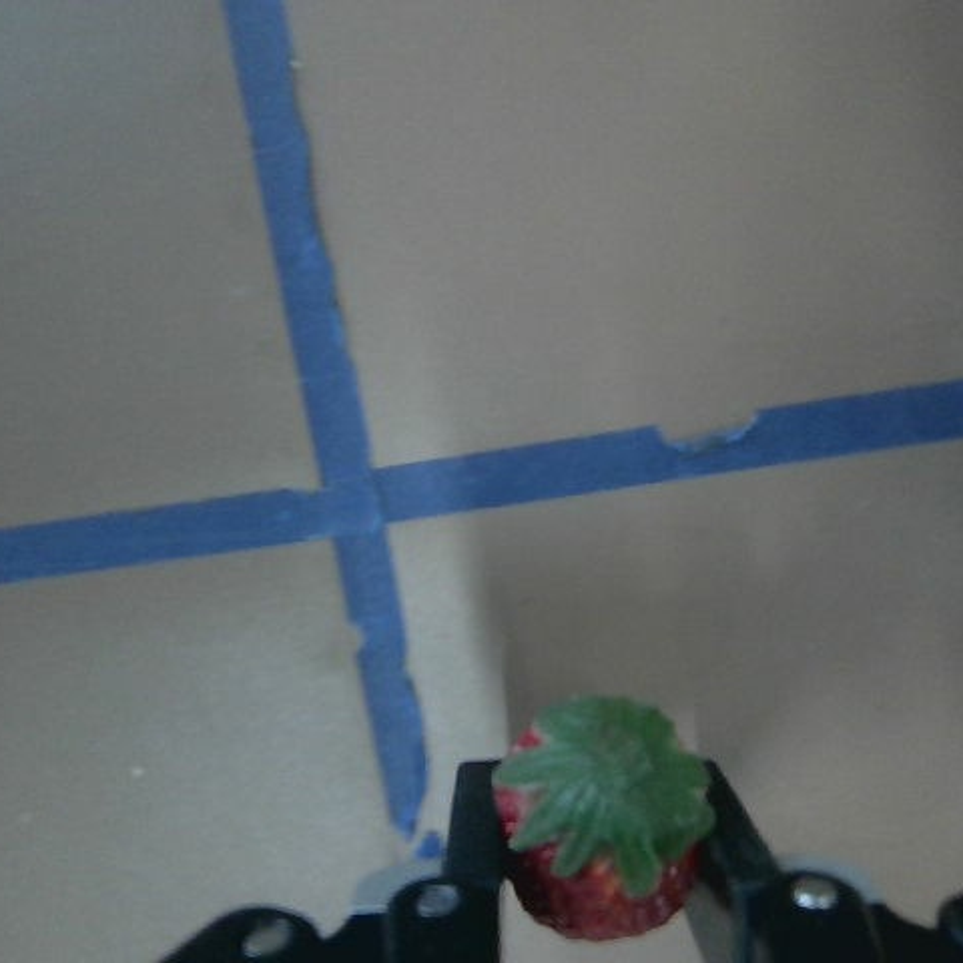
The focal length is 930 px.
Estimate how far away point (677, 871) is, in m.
0.127
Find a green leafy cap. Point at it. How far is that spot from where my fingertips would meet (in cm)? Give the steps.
Where the fingertips would meet: at (591, 819), depth: about 16.0 cm
Green leafy cap: at (608, 773), depth: about 12.9 cm
Ahead = object depth - fingertip depth = 12.9 - 16.0 = -3.1 cm
Right of the fingertips: about 0.0 cm
Down from the fingertips: about -1.8 cm
Distance = sqrt(ahead^2 + right^2 + down^2) = sqrt((-3.1)^2 + 0.0^2 + (-1.8)^2) = 3.6 cm
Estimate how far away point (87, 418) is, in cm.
16.5
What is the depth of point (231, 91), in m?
0.154
